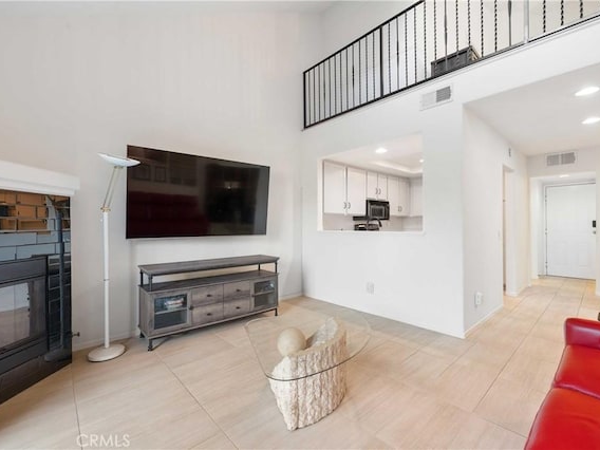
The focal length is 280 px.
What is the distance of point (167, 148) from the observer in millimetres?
3123

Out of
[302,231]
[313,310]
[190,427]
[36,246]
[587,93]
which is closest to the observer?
[190,427]

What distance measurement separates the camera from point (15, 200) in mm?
1922

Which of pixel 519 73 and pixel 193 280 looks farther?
pixel 193 280

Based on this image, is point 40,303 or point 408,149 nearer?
point 40,303

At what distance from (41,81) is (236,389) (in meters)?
3.03

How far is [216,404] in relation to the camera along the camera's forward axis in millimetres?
1787

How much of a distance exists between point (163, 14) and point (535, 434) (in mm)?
4325

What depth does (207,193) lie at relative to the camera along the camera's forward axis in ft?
10.6

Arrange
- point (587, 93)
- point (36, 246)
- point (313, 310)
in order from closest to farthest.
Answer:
1. point (36, 246)
2. point (587, 93)
3. point (313, 310)

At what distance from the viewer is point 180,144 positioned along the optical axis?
3.21 meters

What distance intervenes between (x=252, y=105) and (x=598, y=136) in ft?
15.7

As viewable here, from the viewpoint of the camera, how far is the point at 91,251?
2650mm

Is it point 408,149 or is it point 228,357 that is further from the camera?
point 408,149

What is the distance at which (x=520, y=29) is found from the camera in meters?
4.04

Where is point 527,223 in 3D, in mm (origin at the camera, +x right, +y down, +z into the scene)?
(4169, -26, 5110)

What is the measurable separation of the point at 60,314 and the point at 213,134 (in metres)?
2.38

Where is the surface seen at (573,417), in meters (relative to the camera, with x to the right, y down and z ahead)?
(1.00, 0.70, 1.02)

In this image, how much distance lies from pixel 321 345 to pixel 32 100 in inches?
121

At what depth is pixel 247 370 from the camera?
2.20m

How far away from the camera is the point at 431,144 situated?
2.93 m

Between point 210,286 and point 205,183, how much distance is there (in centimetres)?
116

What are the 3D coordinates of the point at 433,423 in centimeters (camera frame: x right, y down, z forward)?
(76, 113, 159)
